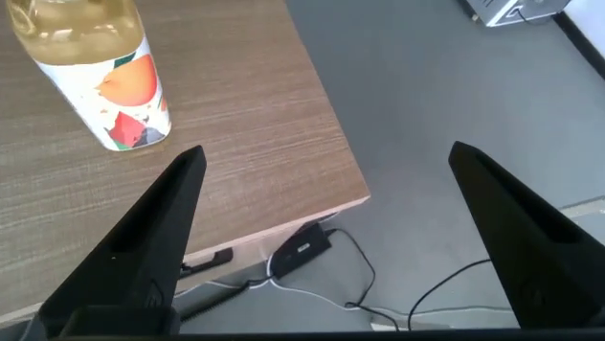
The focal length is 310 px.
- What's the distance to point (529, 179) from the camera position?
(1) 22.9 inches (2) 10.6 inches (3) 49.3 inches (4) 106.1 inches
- (3)
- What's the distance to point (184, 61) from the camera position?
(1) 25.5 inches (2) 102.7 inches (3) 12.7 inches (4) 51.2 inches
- (3)
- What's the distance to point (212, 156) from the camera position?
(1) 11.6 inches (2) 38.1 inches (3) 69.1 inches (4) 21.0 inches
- (1)
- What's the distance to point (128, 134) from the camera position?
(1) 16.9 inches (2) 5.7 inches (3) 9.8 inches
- (3)
